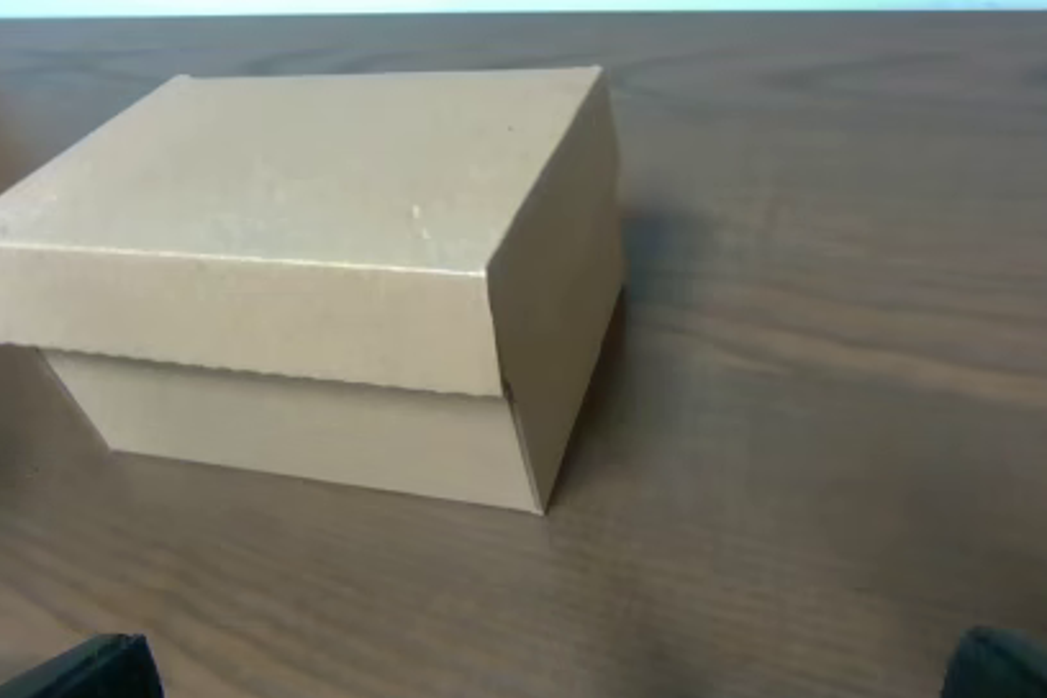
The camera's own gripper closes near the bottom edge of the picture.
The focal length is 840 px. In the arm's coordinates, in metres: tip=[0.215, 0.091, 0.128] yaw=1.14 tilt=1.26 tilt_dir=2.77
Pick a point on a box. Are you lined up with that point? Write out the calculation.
Box: pixel (298, 291)
Going straight down, the gripper lands: below the picture
Gap right in the picture ≈ -0.077 m
Gap up in the picture ≈ 0.144 m
Picture right, in the arm's axes = (cos(yaw), sin(yaw)) = (cos(1.14), sin(1.14)) = (0.418, 0.909)
Picture up, in the arm's axes = (-sin(yaw), cos(yaw)) = (-0.909, 0.418)
Move = gap right · picture right + gap up · picture up = -0.077 · (0.418, 0.909) + 0.144 · (-0.909, 0.418) = (-0.163, -0.010) m
Goal = tip + move = (0.215, 0.091) + (-0.163, -0.010) = (0.052, 0.081) m
Length of the move = √((-0.163)² + (-0.010)²) = 0.163 m
Lined up (within 0.02 m)? 0.163 ≥ 0.02, so no
